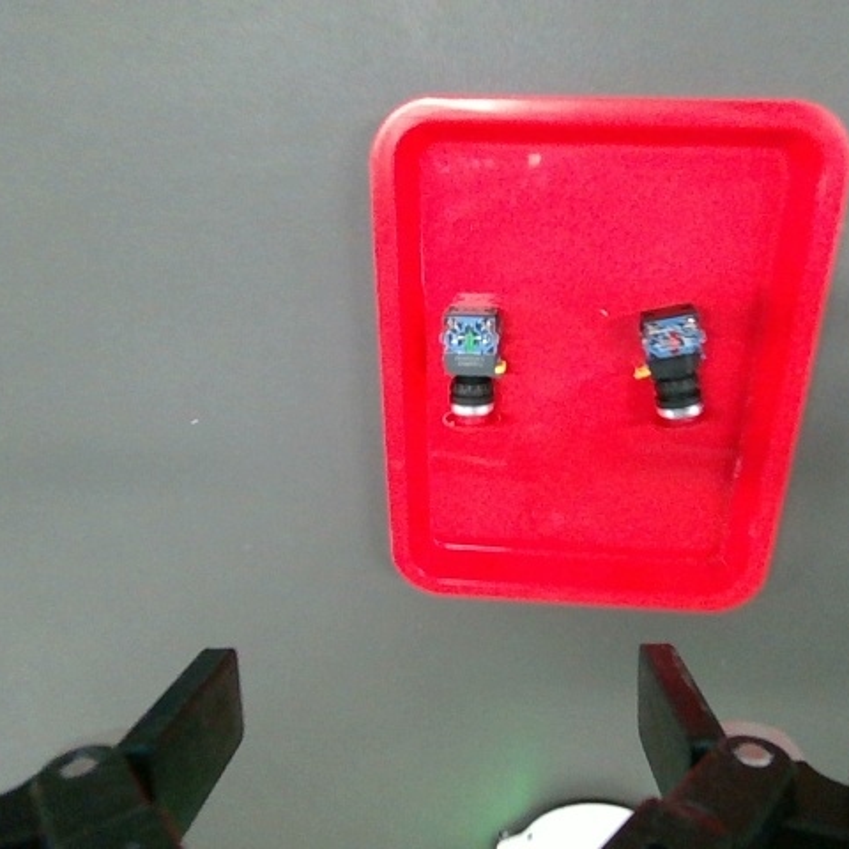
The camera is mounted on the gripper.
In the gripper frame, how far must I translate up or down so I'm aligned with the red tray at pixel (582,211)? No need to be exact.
17 cm up
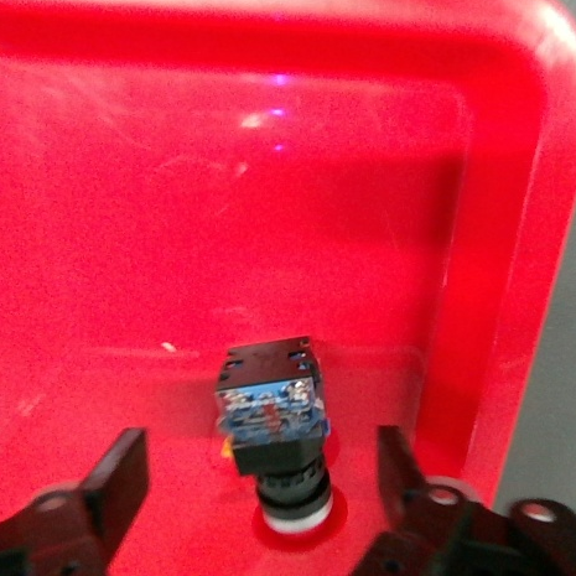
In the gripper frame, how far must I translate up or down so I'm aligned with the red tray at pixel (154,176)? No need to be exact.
10 cm up
